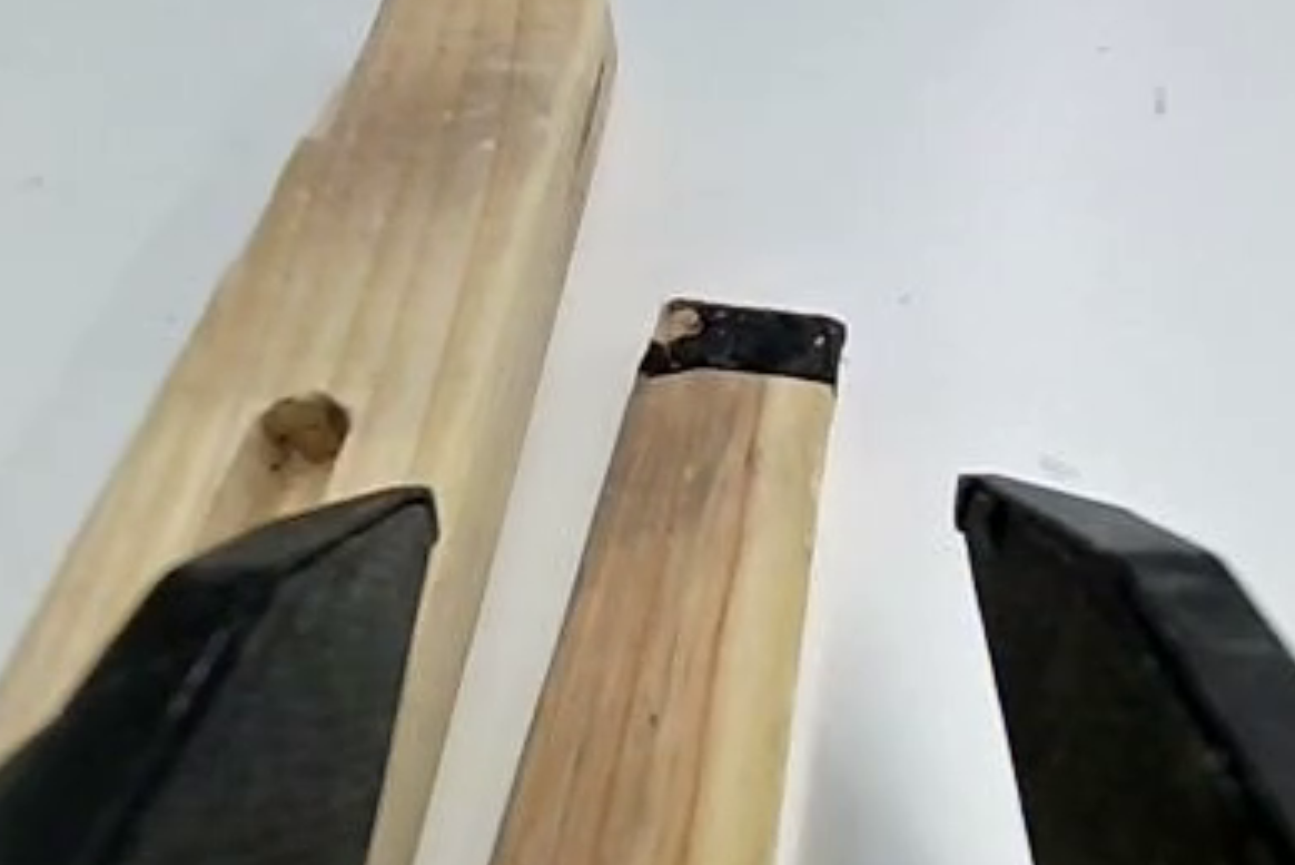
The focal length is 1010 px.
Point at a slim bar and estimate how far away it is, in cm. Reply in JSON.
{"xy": [679, 779], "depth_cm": 9.6}
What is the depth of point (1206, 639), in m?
0.065
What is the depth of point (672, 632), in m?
0.104
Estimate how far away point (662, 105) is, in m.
0.185
